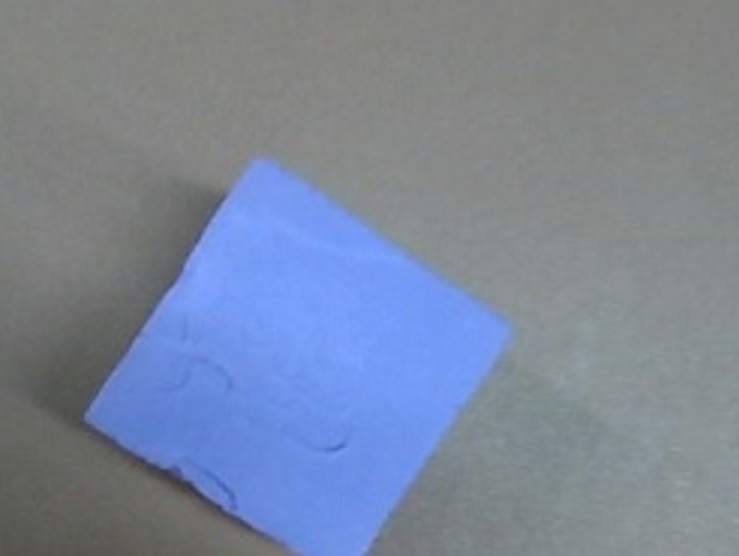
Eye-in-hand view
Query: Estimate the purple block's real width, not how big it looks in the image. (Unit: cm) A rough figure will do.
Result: 6 centimetres
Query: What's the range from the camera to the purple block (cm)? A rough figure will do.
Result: 22 centimetres
